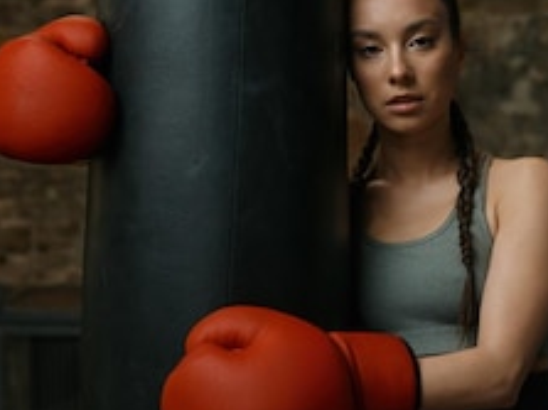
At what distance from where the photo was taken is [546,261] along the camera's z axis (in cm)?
146

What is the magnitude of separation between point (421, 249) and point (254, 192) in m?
0.28

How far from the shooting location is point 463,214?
1.54 metres

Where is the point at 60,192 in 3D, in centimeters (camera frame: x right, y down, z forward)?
(-63, -3, 429)

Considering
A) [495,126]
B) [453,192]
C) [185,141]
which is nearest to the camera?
[185,141]

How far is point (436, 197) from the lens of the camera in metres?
1.59

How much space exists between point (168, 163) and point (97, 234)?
13 cm

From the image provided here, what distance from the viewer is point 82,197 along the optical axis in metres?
4.26

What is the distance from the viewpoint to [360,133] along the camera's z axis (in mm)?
4302

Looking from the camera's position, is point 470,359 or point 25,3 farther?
point 25,3

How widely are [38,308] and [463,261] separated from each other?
7.68 feet

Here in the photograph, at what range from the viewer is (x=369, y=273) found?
1563mm

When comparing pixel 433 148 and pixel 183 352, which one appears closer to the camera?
pixel 183 352

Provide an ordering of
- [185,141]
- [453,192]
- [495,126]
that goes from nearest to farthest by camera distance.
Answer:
[185,141], [453,192], [495,126]

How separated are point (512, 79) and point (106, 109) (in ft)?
9.68

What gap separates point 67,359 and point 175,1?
106 inches

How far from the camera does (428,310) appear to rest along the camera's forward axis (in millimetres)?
1534

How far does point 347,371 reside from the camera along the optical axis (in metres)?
1.23

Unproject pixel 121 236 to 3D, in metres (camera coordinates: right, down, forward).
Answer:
(-0.14, 0.03, 1.38)

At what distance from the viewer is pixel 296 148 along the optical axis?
1362 mm

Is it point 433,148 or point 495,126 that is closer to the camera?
point 433,148

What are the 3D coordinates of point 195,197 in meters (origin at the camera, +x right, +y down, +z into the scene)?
(-0.07, -0.01, 1.34)

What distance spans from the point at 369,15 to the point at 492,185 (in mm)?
232
